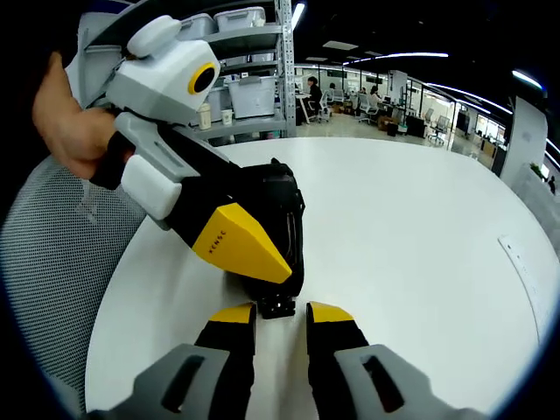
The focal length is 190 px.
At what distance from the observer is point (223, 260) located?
7.9cm

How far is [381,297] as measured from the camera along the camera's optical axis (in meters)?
0.125

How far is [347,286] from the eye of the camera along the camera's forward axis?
0.138m

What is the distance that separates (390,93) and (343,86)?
157.1 centimetres

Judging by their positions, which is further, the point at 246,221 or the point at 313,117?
the point at 313,117

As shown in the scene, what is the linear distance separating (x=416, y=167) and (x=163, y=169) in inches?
17.37

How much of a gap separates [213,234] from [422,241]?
0.689 feet

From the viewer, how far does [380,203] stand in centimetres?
22.4

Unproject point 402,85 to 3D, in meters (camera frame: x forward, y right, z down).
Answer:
(3.629, 3.612, -3.972)

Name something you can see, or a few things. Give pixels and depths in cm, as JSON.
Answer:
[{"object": "tape measure", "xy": [282, 230], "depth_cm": 10.4}, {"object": "shelving", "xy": [245, 128], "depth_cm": 85.4}]

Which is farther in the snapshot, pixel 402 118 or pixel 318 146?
pixel 402 118

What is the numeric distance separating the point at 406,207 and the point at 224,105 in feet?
3.824

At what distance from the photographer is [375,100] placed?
367.0 centimetres

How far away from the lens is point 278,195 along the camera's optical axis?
0.341 feet

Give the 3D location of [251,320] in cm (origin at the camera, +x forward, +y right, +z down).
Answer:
(8.5, -1.7, 5.5)

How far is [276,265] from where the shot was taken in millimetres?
85

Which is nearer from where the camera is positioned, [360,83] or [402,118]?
[402,118]

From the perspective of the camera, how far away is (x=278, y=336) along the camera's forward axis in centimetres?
11.1
